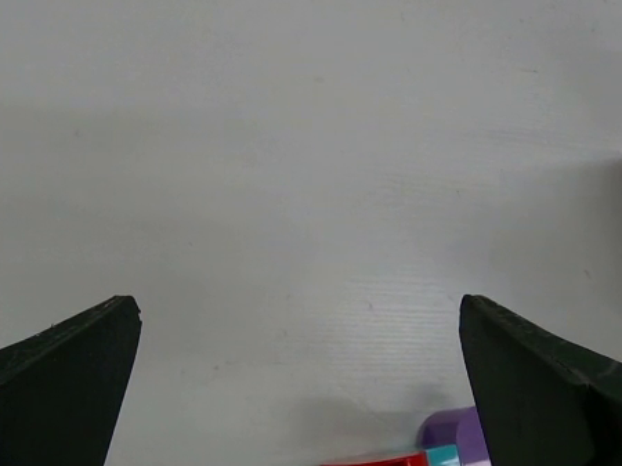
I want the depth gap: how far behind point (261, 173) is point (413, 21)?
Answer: ~5.4 cm.
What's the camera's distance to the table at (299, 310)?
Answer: ~30.1 cm.
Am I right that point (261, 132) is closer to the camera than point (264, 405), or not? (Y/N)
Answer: N.
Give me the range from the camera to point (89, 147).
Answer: ~32.2 cm.
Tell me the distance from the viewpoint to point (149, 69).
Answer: ~34.5 cm.
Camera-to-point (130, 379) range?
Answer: ~27.8 cm.
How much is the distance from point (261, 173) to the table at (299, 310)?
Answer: ~8.6 cm.
